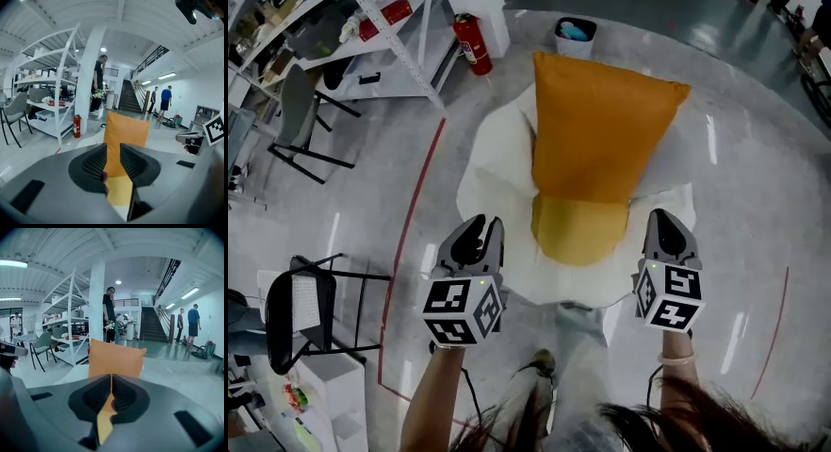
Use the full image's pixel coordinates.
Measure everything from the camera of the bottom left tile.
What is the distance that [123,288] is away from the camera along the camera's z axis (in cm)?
591.5

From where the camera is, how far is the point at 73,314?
1.148 meters

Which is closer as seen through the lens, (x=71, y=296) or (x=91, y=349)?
(x=91, y=349)

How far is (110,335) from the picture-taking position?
1.571 m

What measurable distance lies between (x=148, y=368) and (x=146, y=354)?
311mm

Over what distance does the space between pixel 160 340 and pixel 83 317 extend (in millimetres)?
3166

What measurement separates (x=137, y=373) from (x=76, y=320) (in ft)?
4.548

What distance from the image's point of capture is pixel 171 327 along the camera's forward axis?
2229 millimetres

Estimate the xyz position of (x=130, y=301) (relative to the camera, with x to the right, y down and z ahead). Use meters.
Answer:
(1.818, -3.904, 5.984)

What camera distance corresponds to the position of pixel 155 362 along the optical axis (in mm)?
1111

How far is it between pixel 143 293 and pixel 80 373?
7.943m

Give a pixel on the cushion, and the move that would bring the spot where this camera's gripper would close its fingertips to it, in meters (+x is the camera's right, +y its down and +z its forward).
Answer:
(115, 359), offset (0.028, 0.057, 0.271)

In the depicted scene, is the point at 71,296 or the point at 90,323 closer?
the point at 71,296

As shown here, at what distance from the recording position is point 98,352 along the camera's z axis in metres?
0.413

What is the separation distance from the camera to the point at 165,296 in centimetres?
266.2

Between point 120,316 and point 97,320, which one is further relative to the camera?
point 120,316

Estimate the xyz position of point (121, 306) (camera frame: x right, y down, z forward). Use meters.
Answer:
(0.955, -3.420, 6.294)

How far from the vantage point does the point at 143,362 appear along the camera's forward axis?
3.956 ft
